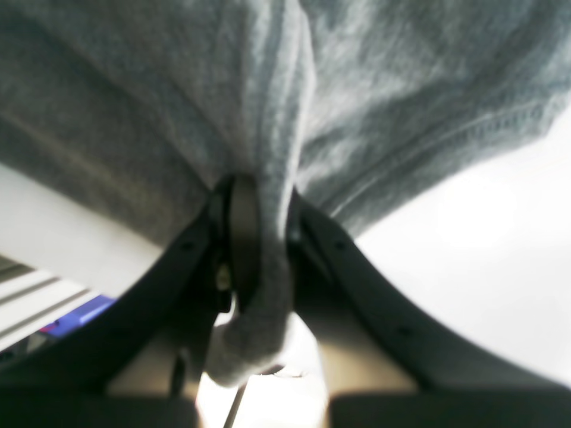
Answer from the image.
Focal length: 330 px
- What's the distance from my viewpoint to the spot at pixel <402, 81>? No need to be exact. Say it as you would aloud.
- Five inches.
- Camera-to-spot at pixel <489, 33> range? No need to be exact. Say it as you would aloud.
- Five inches.
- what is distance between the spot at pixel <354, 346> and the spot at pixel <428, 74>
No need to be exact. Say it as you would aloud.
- Four inches.
